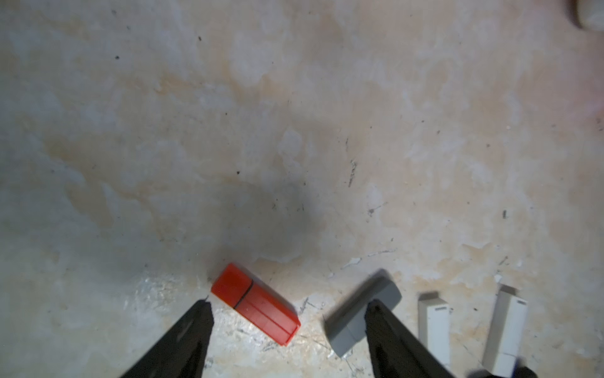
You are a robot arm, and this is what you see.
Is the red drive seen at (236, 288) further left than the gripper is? Yes.
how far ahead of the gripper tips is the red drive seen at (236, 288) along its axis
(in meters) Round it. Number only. 0.02
